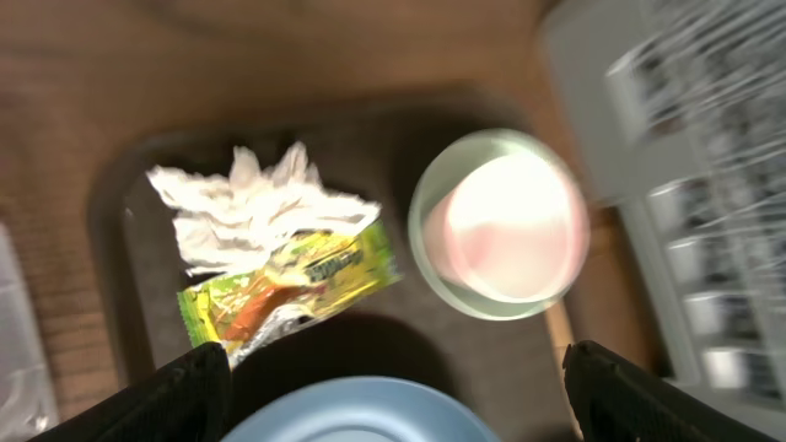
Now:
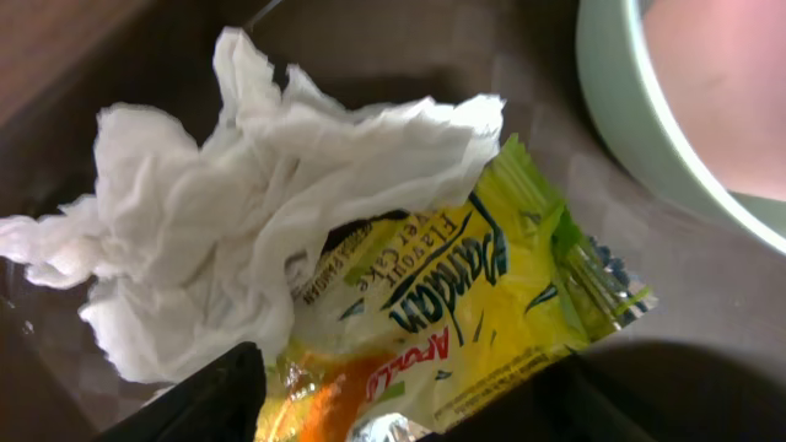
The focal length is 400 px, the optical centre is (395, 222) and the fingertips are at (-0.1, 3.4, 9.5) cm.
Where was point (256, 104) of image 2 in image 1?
[297, 173]
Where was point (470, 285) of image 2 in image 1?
[344, 267]
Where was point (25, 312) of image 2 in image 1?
[130, 205]
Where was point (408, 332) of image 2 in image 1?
[309, 281]
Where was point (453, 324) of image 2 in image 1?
[330, 281]
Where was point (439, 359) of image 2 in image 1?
[319, 294]
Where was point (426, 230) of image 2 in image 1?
[332, 243]
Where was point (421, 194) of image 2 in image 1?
[341, 227]
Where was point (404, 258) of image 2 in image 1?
[319, 252]
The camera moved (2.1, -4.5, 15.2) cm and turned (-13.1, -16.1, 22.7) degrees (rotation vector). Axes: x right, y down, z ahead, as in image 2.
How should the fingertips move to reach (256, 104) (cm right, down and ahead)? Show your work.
Match in image 1: (297, 173)
Lens distortion: small
With the camera's turn undone = (297, 173) rotated by (13.1, 16.1, -22.7) degrees = (378, 102)
Shift in x = 378 - 256 = 122 px
Pixels from centre = 378 - 395 = -17 px
Depth = (focal length * move right - pixels from centre * move ahead) / shift = (400 * 2.1 - (-17) * 15.2) / 122 = (840 - (-258.4)) / 122 = 1098.4 / 122 = 9.0 cm
Right of the camera = (x - centre x) * depth / focal length = (256 - 395) * 9.0 / 400 = -3.1 cm
Down from the camera = (y - centre y) * depth / focal length = (104 - 222) * 9.0 / 400 = -2.7 cm
Offset = (right, down, depth) - fingertips = (-3.1, -2.7, 9.0) - (-0.1, 3.4, 9.5) = (-3.0, -6.1, -0.5) cm
Between the fingers? no
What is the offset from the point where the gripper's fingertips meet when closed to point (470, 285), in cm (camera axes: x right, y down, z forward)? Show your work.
Match in image 1: (344, 267)
Lens distortion: small
With the camera's turn undone = (344, 267) rotated by (13.1, 16.1, -22.7) degrees = (458, 171)
Shift in y = 171 - 285 = -114 px
Pixels from centre = 171 - 222 = -51 px
Depth = (focal length * move down - pixels from centre * move ahead) / shift = (400 * (-4.5) - (-51) * 15.2) / (-114) = (-1800 - (-775.2)) / (-114) = -1024.8 / (-114) = 9.0 cm
Right of the camera = (x - centre x) * depth / focal length = (470 - 395) * 9.0 / 400 = 1.7 cm
Down from the camera = (y - centre y) * depth / focal length = (285 - 222) * 9.0 / 400 = 1.4 cm
Offset = (right, down, depth) - fingertips = (1.7, 1.4, 9.0) - (-0.1, 3.4, 9.5) = (1.8, -2.0, -0.5) cm
Between the fingers? no
